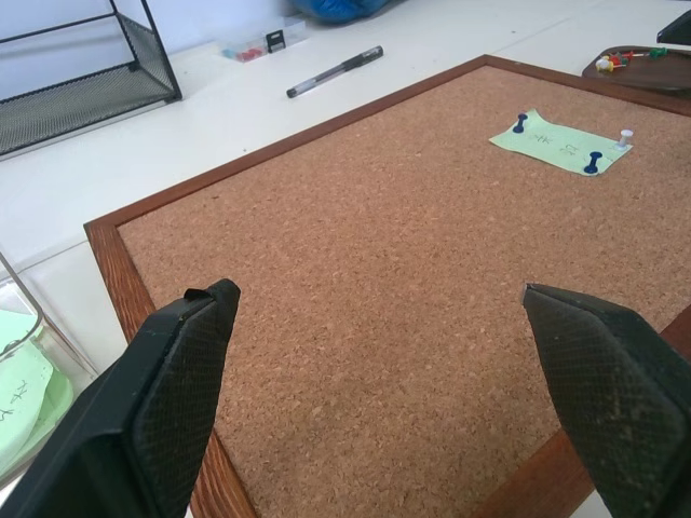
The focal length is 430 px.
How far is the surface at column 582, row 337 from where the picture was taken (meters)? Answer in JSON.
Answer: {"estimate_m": 0.078}
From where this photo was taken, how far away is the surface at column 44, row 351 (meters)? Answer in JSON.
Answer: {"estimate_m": 0.193}
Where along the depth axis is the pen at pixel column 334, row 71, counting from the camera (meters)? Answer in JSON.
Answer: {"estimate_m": 0.472}
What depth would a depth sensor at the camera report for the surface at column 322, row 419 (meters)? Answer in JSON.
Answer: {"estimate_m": 0.162}
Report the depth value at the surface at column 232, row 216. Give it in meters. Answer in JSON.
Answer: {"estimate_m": 0.271}
